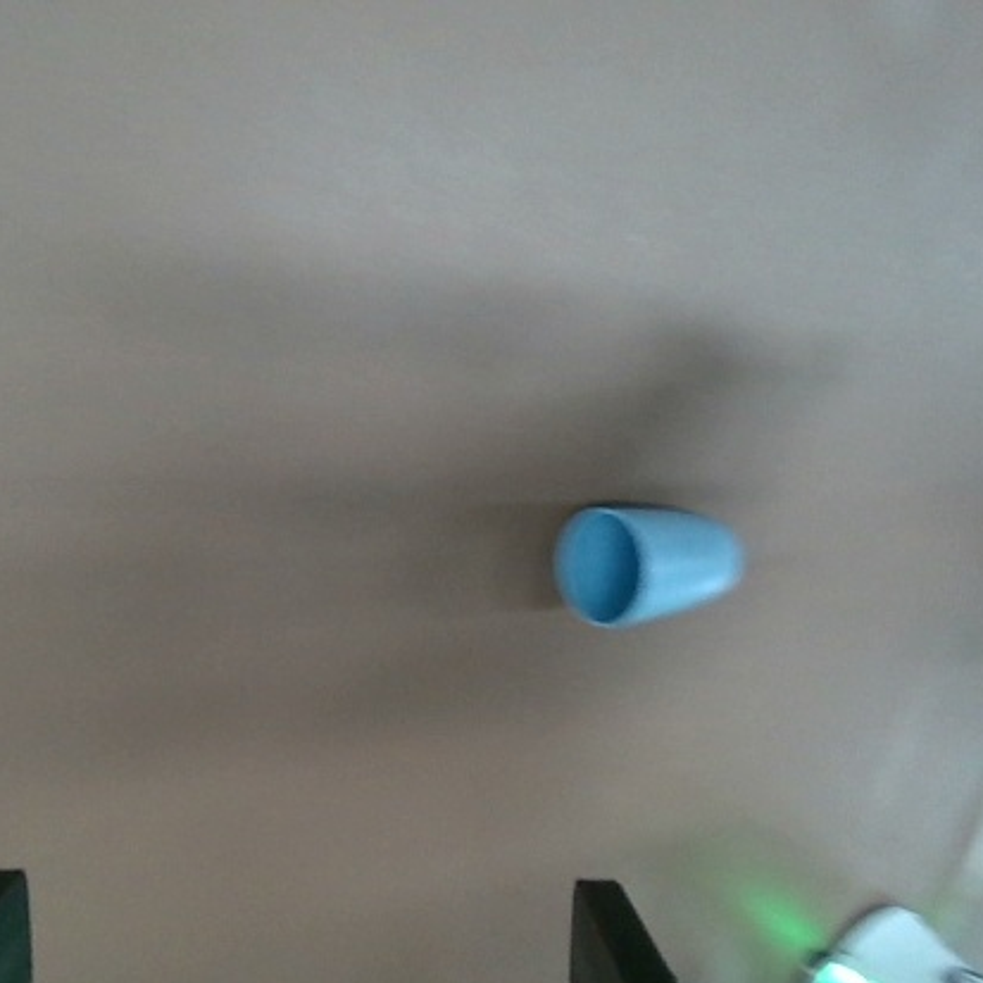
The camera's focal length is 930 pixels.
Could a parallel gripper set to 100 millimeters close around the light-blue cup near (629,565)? Yep
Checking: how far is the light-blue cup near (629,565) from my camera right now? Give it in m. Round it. 0.63 meters
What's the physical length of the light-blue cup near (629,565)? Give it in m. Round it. 0.13 meters
